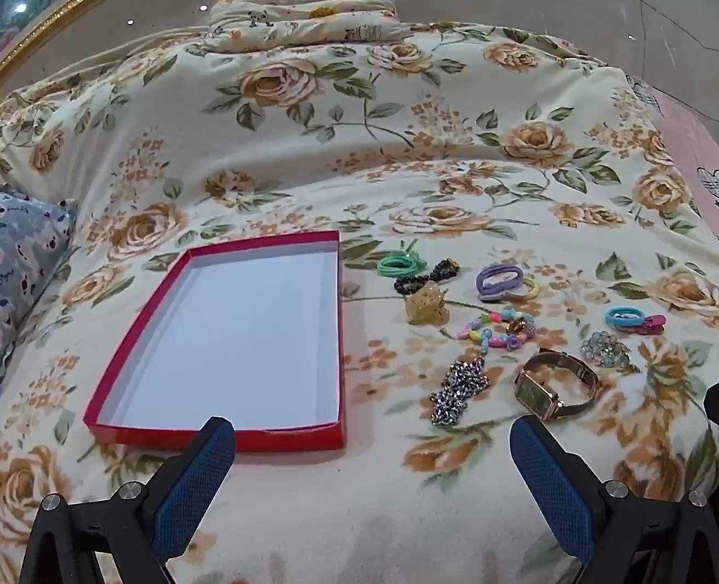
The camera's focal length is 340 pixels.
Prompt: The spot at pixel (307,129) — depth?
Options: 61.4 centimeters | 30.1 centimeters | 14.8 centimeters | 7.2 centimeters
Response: 61.4 centimeters

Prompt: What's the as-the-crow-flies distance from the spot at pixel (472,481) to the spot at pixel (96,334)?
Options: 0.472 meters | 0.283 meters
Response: 0.472 meters

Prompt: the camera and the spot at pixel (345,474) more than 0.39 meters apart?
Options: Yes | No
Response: No

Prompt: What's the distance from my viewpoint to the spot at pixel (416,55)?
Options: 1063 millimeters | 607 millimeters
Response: 607 millimeters

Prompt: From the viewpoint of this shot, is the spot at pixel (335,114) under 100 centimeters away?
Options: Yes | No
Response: Yes

